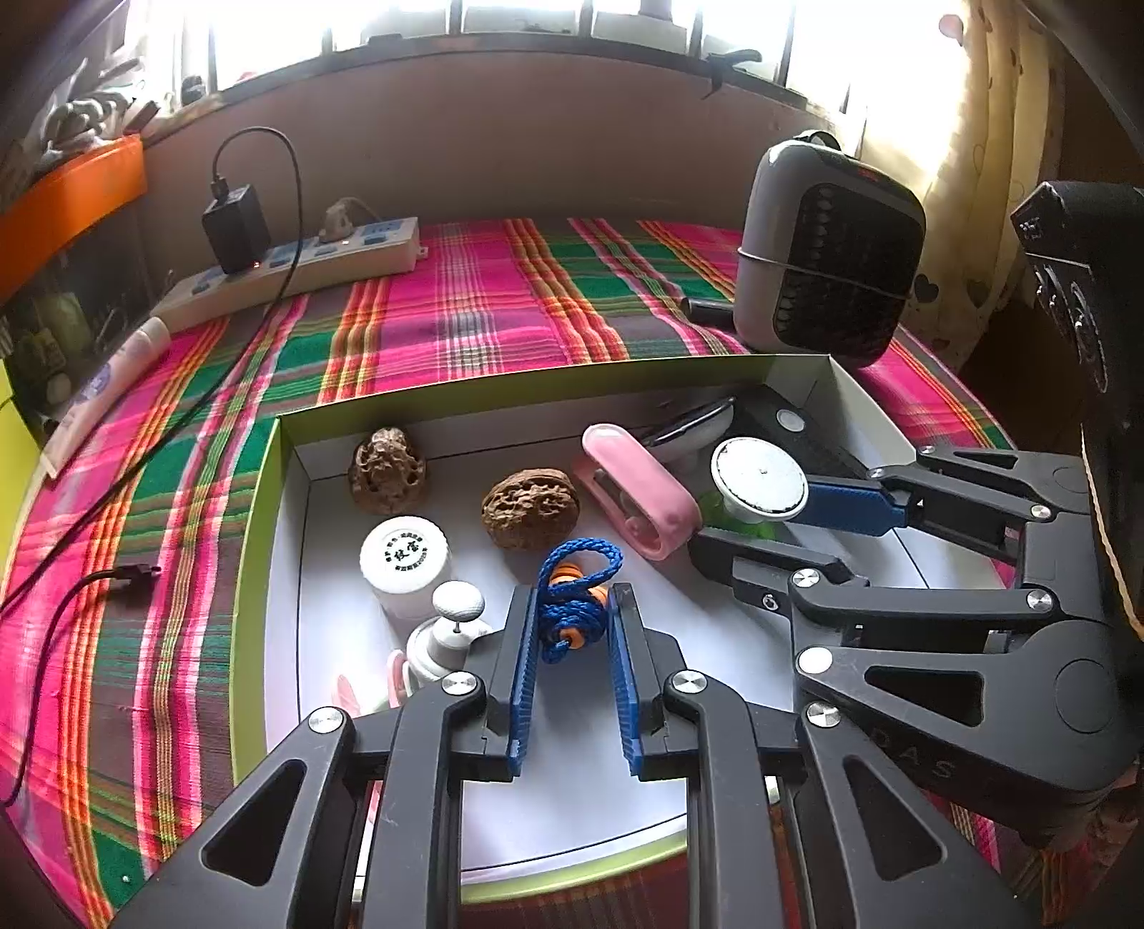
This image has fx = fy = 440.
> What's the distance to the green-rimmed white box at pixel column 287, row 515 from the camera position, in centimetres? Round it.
13 cm.
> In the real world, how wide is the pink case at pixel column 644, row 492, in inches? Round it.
1 in.
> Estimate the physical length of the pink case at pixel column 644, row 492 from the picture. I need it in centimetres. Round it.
5 cm.
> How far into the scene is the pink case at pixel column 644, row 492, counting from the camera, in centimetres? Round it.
13 cm.
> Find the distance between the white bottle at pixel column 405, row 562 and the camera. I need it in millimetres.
115 mm.
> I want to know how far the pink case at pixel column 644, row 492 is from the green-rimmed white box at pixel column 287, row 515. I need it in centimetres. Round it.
12 cm.
